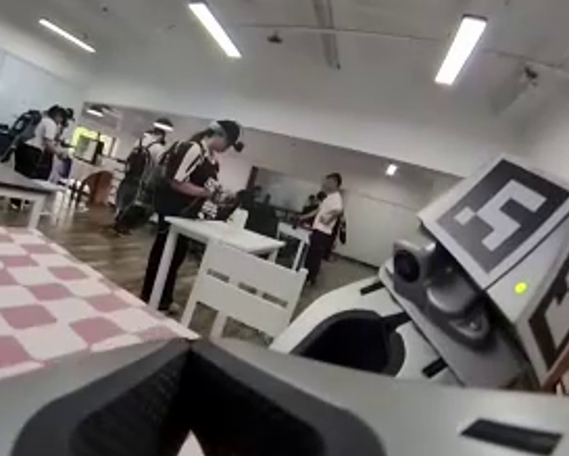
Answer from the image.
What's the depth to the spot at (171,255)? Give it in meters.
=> 2.06 m or so.
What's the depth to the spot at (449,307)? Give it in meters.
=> 0.15 m or so.
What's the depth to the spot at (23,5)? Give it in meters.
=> 2.97 m or so.
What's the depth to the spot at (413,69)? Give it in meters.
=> 4.21 m or so.
